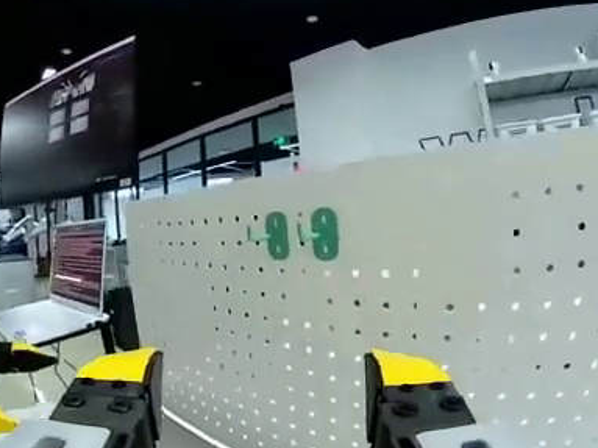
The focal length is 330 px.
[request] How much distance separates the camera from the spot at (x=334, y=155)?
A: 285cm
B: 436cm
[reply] A
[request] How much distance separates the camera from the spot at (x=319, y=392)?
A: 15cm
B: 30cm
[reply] B
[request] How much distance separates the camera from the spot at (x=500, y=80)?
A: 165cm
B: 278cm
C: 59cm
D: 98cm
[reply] A
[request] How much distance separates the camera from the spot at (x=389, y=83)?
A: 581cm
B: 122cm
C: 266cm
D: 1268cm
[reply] C
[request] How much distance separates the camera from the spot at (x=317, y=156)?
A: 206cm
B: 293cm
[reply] B
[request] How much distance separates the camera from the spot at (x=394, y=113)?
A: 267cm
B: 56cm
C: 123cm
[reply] A
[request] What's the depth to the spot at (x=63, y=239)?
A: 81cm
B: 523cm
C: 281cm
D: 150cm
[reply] A
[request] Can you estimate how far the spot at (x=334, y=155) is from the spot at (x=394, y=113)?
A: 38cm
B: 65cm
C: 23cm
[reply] B
